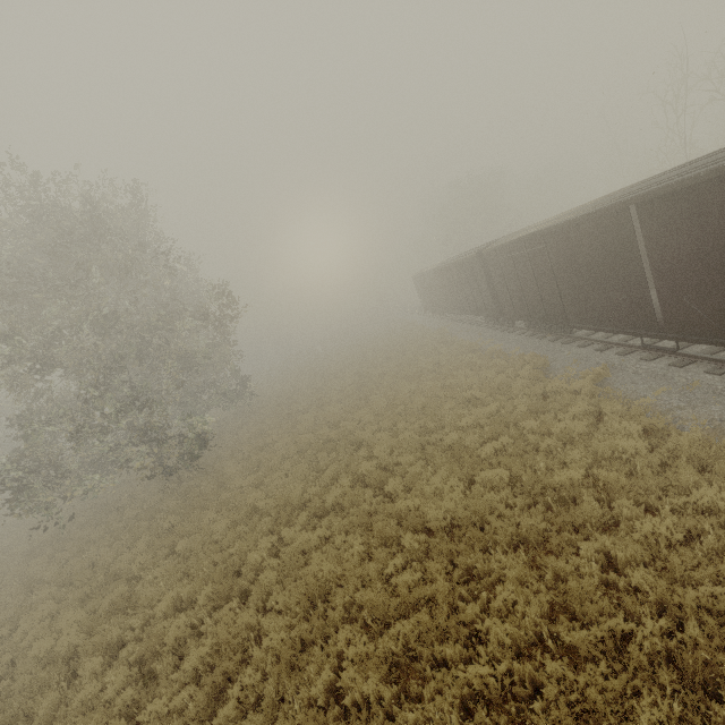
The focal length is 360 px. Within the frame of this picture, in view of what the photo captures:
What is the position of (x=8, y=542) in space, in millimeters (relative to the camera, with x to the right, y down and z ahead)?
(-20554, 10425, 21047)

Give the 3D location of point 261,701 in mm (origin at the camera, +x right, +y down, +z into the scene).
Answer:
(-1754, 5868, 6270)

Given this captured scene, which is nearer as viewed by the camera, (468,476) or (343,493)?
(468,476)

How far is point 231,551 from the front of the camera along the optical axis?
34.1 feet

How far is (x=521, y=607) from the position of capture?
223 inches

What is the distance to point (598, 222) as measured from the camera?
1000cm

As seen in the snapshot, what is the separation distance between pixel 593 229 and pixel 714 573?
342 inches

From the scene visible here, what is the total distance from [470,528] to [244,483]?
10.4 m

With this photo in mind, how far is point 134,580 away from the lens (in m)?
11.8

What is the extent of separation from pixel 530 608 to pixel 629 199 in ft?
29.7

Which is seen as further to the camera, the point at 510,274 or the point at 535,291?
the point at 510,274

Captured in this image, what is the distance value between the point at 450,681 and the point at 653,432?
715cm

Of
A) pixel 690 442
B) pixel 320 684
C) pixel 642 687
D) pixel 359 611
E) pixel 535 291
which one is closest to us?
pixel 642 687

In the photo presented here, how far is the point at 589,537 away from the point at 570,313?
8.91 m

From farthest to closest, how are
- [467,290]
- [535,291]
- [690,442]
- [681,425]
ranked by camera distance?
[467,290] > [535,291] > [681,425] > [690,442]

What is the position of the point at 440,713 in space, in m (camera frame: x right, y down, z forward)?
(1.02, 4.59, 4.75)

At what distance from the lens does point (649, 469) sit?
7230mm

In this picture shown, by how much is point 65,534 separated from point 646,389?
2519cm

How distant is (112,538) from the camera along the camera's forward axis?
15.1 meters

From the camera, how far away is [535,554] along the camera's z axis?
694 centimetres

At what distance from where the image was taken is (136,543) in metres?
13.8

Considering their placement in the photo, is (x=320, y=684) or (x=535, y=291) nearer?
(x=320, y=684)

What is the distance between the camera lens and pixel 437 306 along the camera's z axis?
103 feet
